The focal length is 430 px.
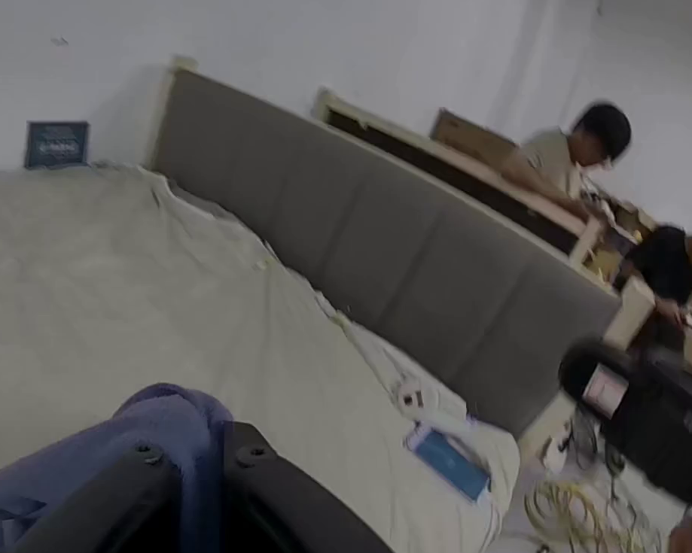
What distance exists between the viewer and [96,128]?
963 millimetres

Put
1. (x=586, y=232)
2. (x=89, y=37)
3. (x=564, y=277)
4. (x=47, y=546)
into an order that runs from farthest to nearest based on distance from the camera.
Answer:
(x=586, y=232) → (x=89, y=37) → (x=564, y=277) → (x=47, y=546)

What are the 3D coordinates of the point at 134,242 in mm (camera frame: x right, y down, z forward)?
(-388, -61, 718)

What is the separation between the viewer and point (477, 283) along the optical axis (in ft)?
2.23

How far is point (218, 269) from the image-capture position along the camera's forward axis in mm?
759

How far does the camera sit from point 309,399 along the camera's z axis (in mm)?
601

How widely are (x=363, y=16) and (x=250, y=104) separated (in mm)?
1153

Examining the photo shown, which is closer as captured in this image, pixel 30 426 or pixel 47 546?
pixel 47 546

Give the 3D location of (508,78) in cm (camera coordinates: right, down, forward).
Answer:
(183.9, -197.5, 409.4)

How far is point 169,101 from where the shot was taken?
99.4 centimetres

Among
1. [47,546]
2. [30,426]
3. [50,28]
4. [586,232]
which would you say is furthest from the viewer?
[586,232]

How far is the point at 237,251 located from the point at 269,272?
0.271ft

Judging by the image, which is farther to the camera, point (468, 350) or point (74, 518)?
point (468, 350)

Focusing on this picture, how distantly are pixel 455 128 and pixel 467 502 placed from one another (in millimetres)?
2867

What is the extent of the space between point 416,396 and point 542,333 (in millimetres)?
219

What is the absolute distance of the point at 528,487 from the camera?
4.794 ft

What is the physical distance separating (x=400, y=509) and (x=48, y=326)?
20.97 inches

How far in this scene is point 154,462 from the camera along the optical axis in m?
0.08

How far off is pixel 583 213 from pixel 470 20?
196.4 cm

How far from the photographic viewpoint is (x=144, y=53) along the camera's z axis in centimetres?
95.9

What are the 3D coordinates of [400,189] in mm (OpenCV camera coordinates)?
(96, -144, 723)

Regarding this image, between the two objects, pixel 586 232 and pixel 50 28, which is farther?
pixel 586 232

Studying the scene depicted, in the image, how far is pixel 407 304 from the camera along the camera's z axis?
74.8 centimetres
